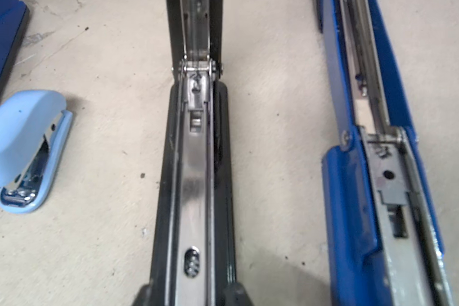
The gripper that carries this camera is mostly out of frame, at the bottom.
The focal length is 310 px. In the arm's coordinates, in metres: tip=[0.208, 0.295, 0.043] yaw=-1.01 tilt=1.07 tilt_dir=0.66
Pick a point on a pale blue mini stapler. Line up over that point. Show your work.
Pale blue mini stapler: at (8, 156)
Spot straight below the gripper: (188, 305)
Error right in the picture ≈ -0.082 m
Error up in the picture ≈ 0.057 m
Picture right, in the arm's axes = (cos(yaw), sin(yaw)) = (cos(-1.01), sin(-1.01)) = (0.532, -0.847)
Picture up, in the arm's axes = (-sin(yaw), cos(yaw)) = (0.847, 0.532)
Move = error right × picture right + error up × picture up = -0.082 × (0.532, -0.847) + 0.057 × (0.847, 0.532) = (0.005, 0.100) m
Target = tip + move = (0.208, 0.295) + (0.005, 0.100) = (0.213, 0.395) m
Length of the move = √(0.005² + 0.100²) = 0.100 m
Already lined up (within 0.02 m)? 0.100 ≥ 0.02, so no
